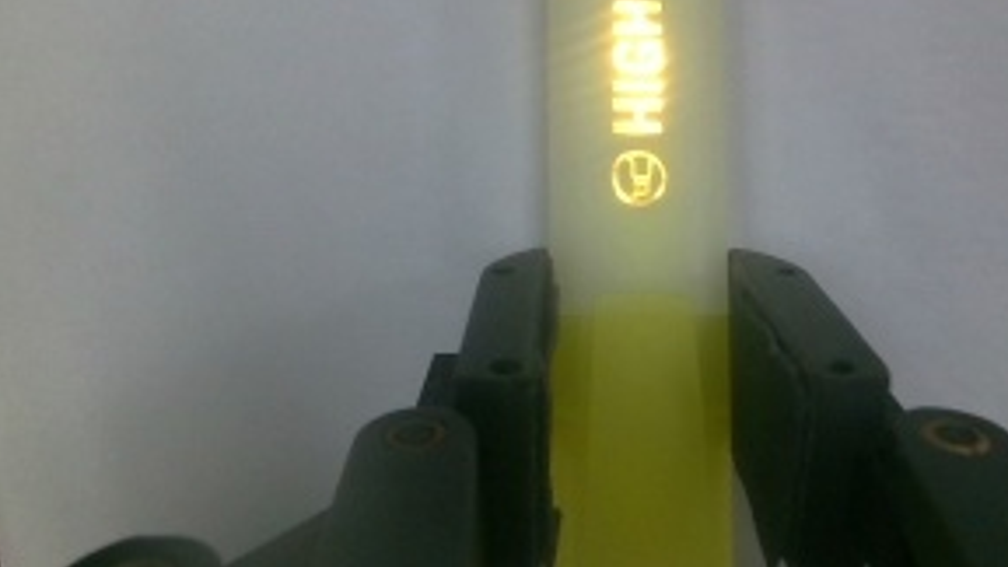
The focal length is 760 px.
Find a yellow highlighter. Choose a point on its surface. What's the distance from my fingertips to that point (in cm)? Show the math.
Where the fingertips would meet: at (629, 309), depth ≈ 11.2 cm
Yellow highlighter: at (635, 1), depth ≈ 9.4 cm
Forward = object depth - fingertip depth = 9.4 - 11.2 = -1.8 cm
Right of the fingertips ≈ -0.1 cm
Down from the fingertips ≈ -3.9 cm
Distance = sqrt(forward^2 + right^2 + down^2) = sqrt((-1.8)^2 + (-0.1)^2 + (-3.9)^2) = 4.3 cm
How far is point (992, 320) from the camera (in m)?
0.113
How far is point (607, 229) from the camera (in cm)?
9.2
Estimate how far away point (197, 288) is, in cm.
11.5
